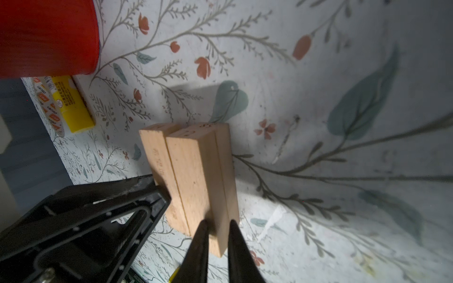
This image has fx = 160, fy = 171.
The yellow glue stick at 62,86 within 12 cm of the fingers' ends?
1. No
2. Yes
1
